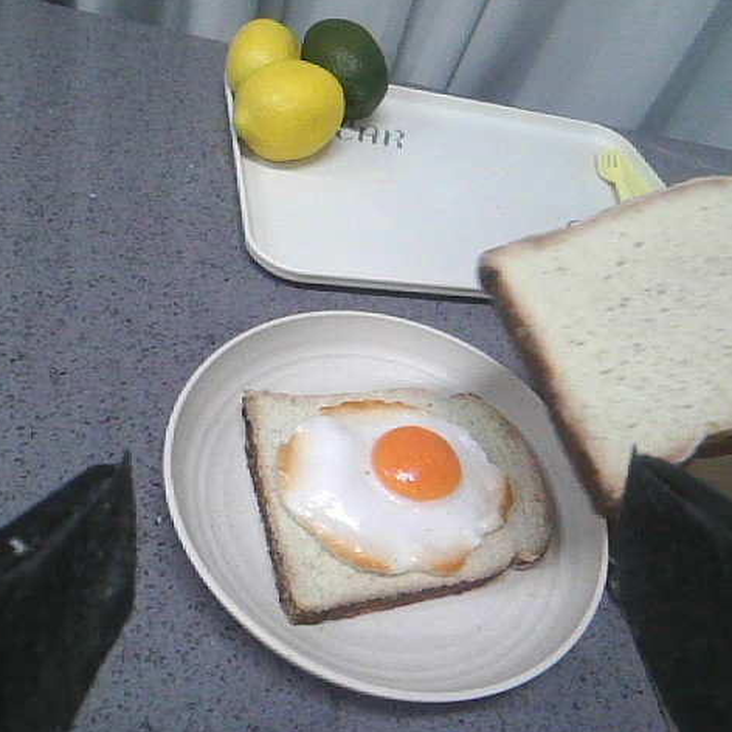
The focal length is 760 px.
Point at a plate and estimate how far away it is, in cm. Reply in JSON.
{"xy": [476, 644], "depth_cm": 30.7}
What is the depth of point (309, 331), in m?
0.390
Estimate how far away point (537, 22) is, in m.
0.731
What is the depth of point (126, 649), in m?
0.272
